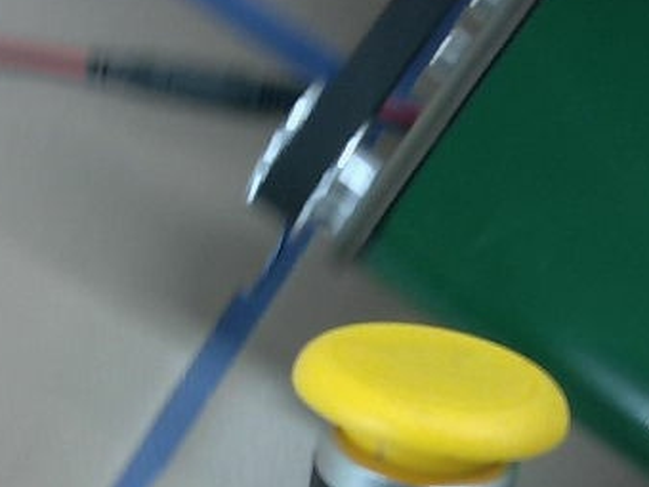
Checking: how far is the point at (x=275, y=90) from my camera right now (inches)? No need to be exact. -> 10
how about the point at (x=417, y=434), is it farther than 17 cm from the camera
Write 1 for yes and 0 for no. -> 0
